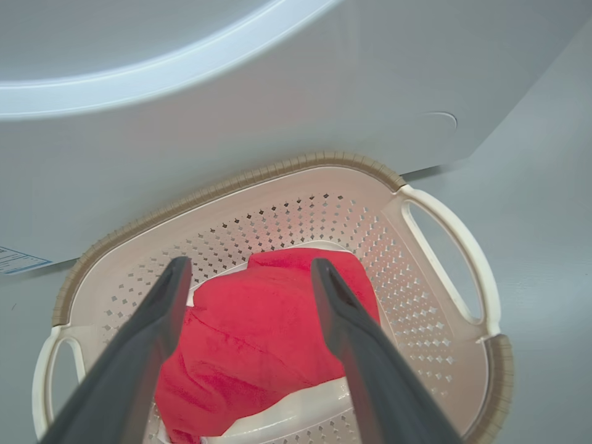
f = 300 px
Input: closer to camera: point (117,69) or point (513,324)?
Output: Going with point (117,69).
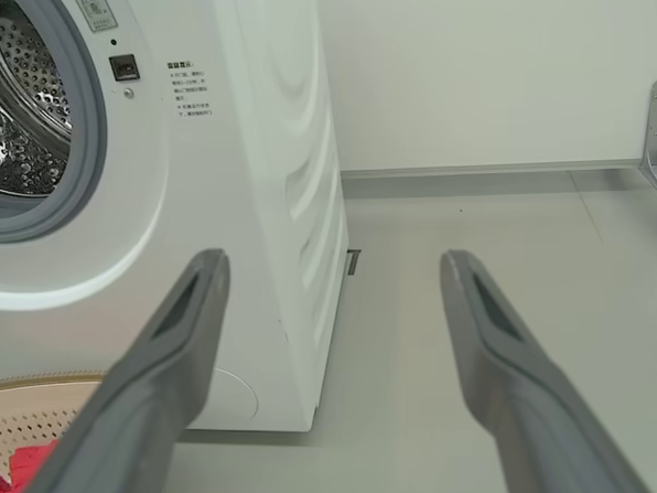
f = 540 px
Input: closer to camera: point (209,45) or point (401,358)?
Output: Going with point (209,45).
